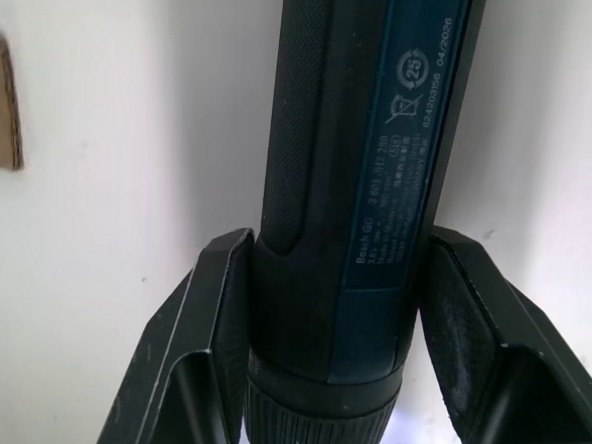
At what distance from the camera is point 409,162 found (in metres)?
0.066

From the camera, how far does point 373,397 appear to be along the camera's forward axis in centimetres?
8.4

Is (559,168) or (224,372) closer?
(224,372)

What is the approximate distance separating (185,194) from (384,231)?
2.91 inches

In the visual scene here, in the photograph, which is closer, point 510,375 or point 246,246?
point 510,375

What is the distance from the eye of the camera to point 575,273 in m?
0.100

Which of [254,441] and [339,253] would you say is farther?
[254,441]

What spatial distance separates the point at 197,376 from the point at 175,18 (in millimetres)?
92

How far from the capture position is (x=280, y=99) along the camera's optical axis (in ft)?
0.235

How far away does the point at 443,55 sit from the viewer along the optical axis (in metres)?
0.062

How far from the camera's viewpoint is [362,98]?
0.062 m

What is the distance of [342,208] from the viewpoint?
0.067 metres

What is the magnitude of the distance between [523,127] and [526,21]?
0.077 ft

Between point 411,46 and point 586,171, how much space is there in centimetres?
6.3

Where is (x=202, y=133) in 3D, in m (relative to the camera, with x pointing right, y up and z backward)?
(-0.027, 0.026, -0.114)

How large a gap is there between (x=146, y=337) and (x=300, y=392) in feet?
0.118

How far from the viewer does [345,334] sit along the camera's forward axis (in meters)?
0.076

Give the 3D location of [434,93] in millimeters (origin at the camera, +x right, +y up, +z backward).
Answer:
(23, 21, -63)

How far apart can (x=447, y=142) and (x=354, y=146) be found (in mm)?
18

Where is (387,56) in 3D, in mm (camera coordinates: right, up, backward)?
(14, 26, -60)

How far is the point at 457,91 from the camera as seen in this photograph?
0.066m
